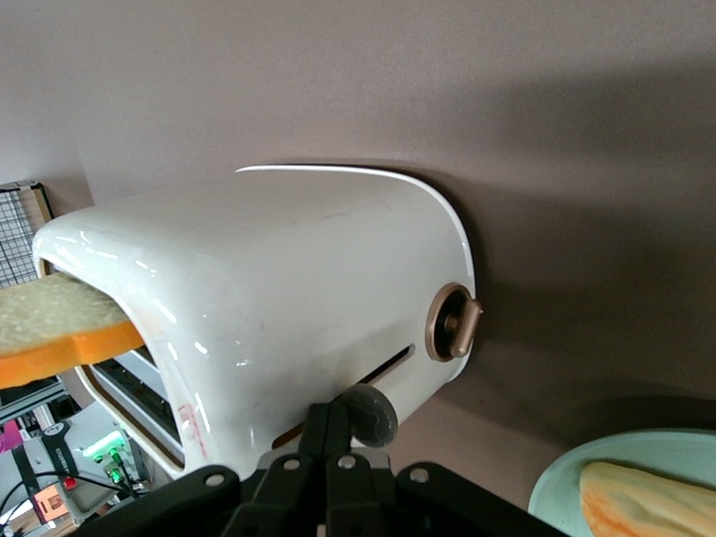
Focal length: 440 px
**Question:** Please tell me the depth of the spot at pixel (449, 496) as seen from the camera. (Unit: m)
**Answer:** Around 0.094m.

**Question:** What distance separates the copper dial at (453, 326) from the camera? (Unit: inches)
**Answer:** 8.4in from the camera.

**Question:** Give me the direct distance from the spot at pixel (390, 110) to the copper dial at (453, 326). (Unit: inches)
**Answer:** Roughly 5.0in in a straight line.

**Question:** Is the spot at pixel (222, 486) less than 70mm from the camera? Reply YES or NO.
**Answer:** NO

